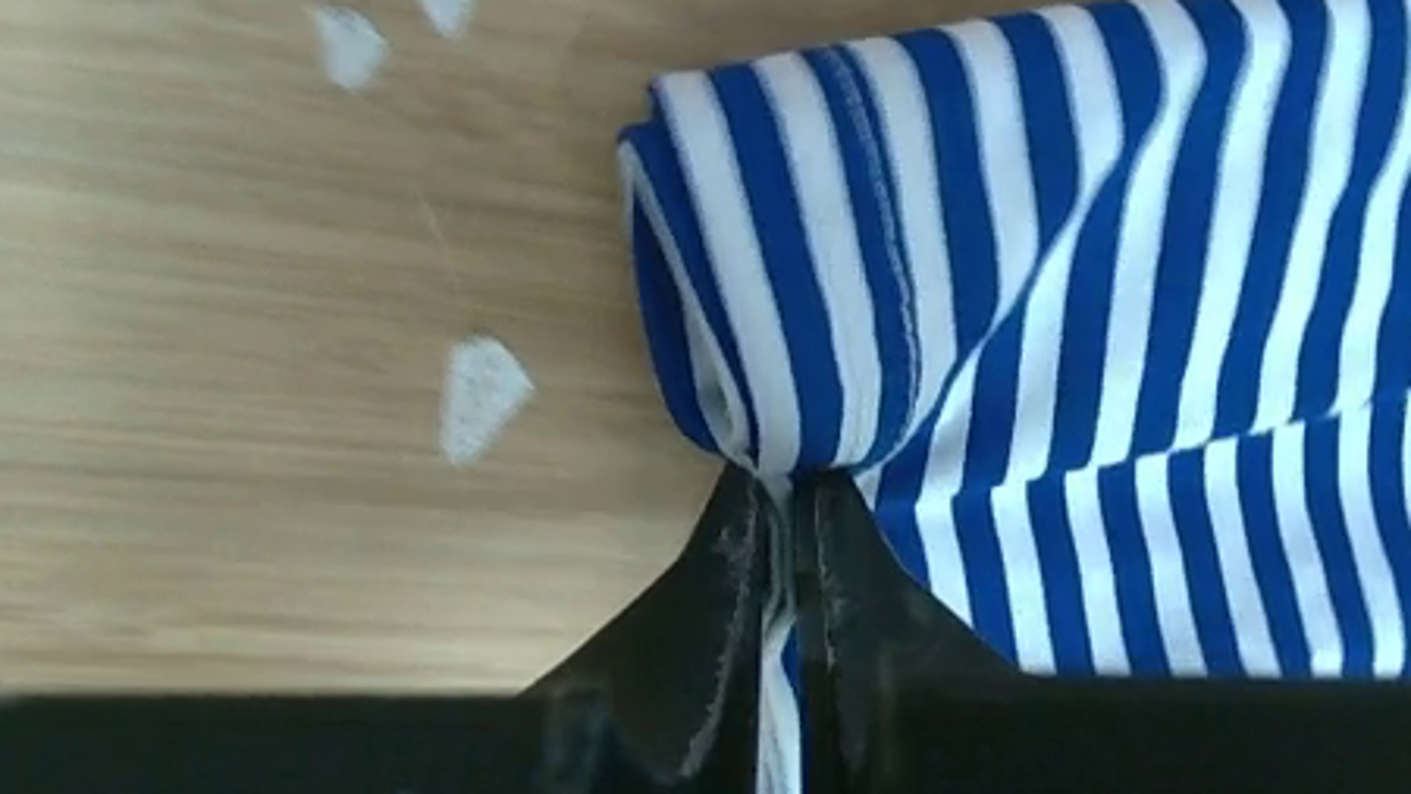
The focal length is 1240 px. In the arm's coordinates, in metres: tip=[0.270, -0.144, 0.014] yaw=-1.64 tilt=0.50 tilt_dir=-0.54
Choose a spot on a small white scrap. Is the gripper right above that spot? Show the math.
Small white scrap: at (490, 384)
Going straight down, the gripper lands at: (781, 472)
Offset right in the image ≈ -0.033 m
Offset up in the image ≈ 0.016 m
Image right, in the arm's axes = (cos(yaw), sin(yaw)) = (cos(-1.64), sin(-1.64)) = (-0.069, -0.998)
Image up, in the arm's axes = (-sin(yaw), cos(yaw)) = (0.998, -0.069)
Move = offset right × image right + offset up × image up = -0.033 × (-0.069, -0.998) + 0.016 × (0.998, -0.069) = (0.018, 0.032) m
New position = tip + move = (0.270, -0.144) + (0.018, 0.032) = (0.288, -0.112) m
Length of the move = √(0.018² + 0.032²) = 0.037 m
Lined up (within 0.02 m)? 0.037 ≥ 0.02, so no
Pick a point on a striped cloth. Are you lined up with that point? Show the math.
Striped cloth: at (1340, 321)
Going straight down, the gripper lands at: (781, 472)
Offset right in the image ≈ 0.070 m
Offset up in the image ≈ 0.017 m
Image right, in the arm's axes = (cos(yaw), sin(yaw)) = (cos(-1.64), sin(-1.64)) = (-0.069, -0.998)
Image up, in the arm's axes = (-sin(yaw), cos(yaw)) = (0.998, -0.069)
Move = offset right × image right + offset up × image up = 0.070 × (-0.069, -0.998) + 0.017 × (0.998, -0.069) = (0.012, -0.071) m
New position = tip + move = (0.270, -0.144) + (0.012, -0.071) = (0.282, -0.215) m
Length of the move = √(0.012² + (-0.071)²) = 0.072 m
Lined up (within 0.02 m)? 0.072 ≥ 0.02, so no
